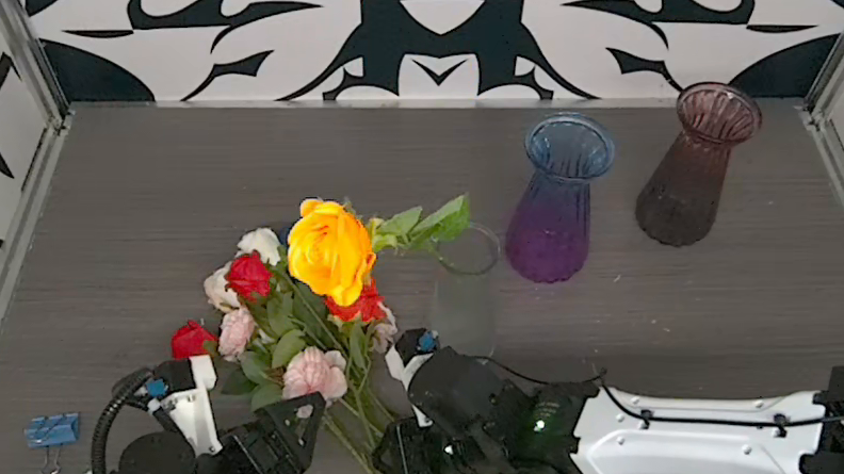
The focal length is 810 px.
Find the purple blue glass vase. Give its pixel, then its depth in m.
(567, 152), 0.938 m
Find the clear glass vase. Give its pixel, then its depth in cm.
(465, 295), 88.5 cm
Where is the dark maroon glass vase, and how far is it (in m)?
(678, 199), 1.022 m
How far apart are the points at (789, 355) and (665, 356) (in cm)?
14.5
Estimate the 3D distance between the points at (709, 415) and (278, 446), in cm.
36.1
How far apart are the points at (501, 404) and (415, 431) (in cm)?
12.2
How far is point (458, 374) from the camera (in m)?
0.651
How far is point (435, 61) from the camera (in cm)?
123.8
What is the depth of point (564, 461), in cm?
60.1
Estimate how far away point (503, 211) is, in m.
1.032
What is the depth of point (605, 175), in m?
0.887
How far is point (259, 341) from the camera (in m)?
0.941
